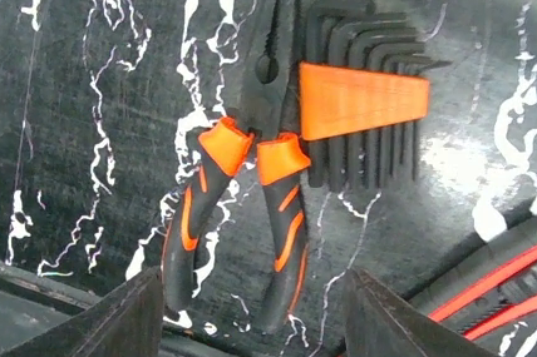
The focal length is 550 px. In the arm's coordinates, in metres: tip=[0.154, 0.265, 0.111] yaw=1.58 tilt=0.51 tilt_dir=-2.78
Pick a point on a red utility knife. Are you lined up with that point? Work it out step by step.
Red utility knife: pixel (516, 274)
Going straight down, the gripper lands at: (274, 178)
Error right in the picture ≈ 0.102 m
Error up in the picture ≈ -0.037 m
Picture right, in the arm's axes = (cos(yaw), sin(yaw)) = (cos(1.58), sin(1.58)) = (-0.009, 1.000)
Picture up, in the arm's axes = (-sin(yaw), cos(yaw)) = (-1.000, -0.009)
Move = error right × picture right + error up × picture up = 0.102 × (-0.009, 1.000) + (-0.037) × (-1.000, -0.009) = (0.036, 0.102) m
New position = tip + move = (0.154, 0.265) + (0.036, 0.102) = (0.190, 0.367) m
Length of the move = √(0.036² + 0.102²) = 0.108 m
Lined up (within 0.02 m)? 0.108 ≥ 0.02, so no
